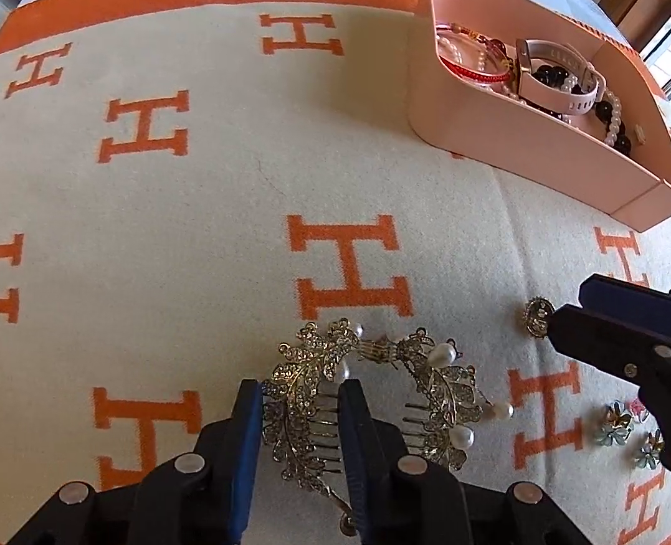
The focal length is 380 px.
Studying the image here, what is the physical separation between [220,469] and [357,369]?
0.233 feet

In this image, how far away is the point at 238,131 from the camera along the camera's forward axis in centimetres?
16.9

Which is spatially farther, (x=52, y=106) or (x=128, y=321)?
(x=52, y=106)

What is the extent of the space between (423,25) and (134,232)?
0.175 metres

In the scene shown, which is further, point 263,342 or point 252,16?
point 252,16

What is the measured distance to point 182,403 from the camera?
0.425 ft

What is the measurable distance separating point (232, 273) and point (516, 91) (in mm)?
198

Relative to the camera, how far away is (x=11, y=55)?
0.170 m

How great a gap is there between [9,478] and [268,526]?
11.9 centimetres

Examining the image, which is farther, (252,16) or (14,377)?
(252,16)

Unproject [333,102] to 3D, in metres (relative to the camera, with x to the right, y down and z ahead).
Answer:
(0.001, -0.087, 0.182)

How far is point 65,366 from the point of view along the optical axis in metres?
0.125

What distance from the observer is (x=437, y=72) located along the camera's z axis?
0.475 feet

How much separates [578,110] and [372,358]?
19.0cm

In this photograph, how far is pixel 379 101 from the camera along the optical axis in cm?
18.7

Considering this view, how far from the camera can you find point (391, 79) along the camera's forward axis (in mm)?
194

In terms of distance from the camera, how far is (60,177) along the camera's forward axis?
14.9 centimetres

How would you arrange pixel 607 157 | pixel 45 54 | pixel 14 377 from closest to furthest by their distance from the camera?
1. pixel 14 377
2. pixel 607 157
3. pixel 45 54

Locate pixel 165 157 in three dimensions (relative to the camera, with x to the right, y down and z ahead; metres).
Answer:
(-0.077, -0.055, 0.159)

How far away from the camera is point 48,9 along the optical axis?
0.189m

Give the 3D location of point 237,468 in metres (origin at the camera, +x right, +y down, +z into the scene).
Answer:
(-0.021, 0.043, 0.075)

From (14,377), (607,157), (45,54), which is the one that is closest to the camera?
(14,377)

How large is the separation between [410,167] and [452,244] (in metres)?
0.041
